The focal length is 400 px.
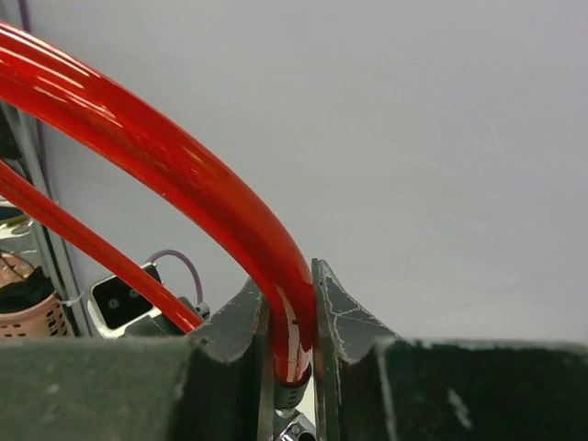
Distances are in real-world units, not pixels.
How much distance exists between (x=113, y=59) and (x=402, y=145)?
41.9 cm

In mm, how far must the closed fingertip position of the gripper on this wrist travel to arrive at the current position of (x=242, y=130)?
457

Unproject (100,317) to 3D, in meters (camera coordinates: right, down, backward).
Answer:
(-0.154, 0.078, -0.318)

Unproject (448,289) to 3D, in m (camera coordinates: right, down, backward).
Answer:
(0.280, 0.125, -0.712)

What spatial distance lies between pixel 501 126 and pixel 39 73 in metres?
0.626

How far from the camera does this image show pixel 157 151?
7.0 centimetres

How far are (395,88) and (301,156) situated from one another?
0.163 metres

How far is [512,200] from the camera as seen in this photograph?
0.630 m

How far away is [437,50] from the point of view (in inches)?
20.69

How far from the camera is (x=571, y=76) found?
1.776 feet

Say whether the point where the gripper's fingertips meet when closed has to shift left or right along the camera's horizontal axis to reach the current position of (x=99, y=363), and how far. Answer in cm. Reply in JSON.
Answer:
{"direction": "left", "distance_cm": 1.7}

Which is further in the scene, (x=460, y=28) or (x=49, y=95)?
(x=460, y=28)

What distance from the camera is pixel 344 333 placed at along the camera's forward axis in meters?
0.079

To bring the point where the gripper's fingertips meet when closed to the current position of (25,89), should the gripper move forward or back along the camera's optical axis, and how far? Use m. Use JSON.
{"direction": "back", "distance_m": 0.085}

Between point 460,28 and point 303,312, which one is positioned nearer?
point 303,312

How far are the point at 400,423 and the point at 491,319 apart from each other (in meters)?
0.819

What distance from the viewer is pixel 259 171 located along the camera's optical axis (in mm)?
605

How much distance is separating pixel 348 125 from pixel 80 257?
1.605 feet

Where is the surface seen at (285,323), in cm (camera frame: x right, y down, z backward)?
(-0.2, 2.6, -10.2)

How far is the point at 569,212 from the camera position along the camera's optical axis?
25.22 inches

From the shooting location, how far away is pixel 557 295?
2.360 feet

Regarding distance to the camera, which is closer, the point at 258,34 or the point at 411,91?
the point at 258,34

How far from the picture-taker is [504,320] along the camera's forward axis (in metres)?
0.746

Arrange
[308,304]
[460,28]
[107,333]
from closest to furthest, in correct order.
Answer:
[308,304]
[107,333]
[460,28]

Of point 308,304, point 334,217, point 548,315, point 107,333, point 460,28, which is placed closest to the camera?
point 308,304

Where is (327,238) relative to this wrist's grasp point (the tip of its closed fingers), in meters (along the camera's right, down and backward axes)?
(0.056, 0.012, -0.510)

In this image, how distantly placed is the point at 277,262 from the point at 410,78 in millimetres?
523
